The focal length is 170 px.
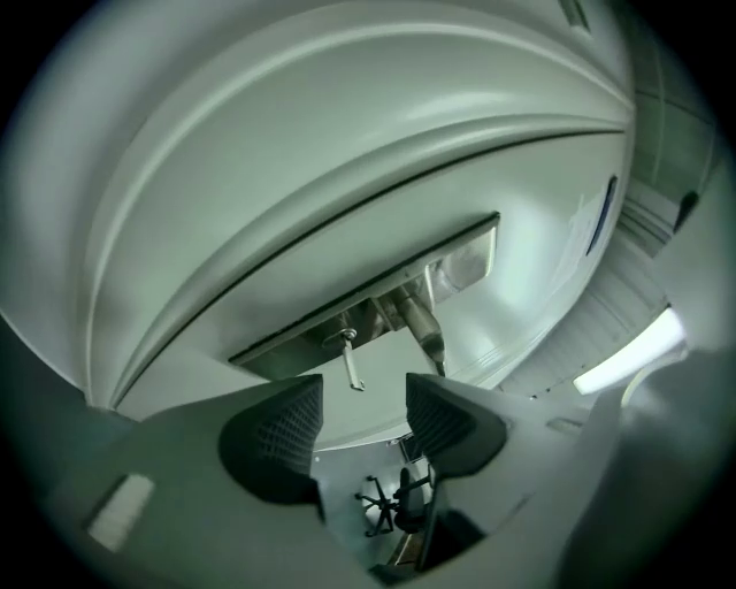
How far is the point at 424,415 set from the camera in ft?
0.247

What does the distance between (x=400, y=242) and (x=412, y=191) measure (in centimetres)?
3.8

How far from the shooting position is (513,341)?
512 mm

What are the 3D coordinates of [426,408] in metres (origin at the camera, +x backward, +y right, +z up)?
(-0.075, 0.029, -0.058)

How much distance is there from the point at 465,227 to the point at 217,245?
193 mm

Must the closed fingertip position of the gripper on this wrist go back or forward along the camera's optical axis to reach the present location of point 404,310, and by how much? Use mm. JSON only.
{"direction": "forward", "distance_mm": 42}

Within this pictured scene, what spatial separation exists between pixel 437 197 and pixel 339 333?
0.142 meters

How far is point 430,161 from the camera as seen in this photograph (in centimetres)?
9.8

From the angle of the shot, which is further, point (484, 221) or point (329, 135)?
point (484, 221)

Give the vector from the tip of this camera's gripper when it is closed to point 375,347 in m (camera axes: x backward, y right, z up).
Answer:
(-0.109, 0.002, -0.018)

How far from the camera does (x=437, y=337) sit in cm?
13.7

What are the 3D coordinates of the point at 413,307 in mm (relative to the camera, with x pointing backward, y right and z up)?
(-148, 40, -13)

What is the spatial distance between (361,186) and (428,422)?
0.138 meters

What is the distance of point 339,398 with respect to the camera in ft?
1.026

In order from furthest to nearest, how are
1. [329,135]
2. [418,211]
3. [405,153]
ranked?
[418,211] → [405,153] → [329,135]

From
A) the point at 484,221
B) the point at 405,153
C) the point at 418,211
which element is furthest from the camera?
the point at 484,221

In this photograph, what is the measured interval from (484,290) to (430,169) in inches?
7.27

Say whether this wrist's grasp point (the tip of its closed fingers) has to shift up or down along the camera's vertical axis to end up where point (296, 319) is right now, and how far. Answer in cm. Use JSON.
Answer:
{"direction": "up", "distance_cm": 3.0}

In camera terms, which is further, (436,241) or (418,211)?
(436,241)

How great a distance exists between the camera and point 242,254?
10.2 centimetres

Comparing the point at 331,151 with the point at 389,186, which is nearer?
the point at 331,151

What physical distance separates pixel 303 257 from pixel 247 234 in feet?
0.129

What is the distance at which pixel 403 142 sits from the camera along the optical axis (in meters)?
0.085

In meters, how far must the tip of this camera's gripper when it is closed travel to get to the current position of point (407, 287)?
0.075

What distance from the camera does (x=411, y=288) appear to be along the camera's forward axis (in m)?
0.151

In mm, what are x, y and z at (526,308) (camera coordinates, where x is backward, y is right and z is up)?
(-345, 395, -39)

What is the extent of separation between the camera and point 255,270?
110 mm
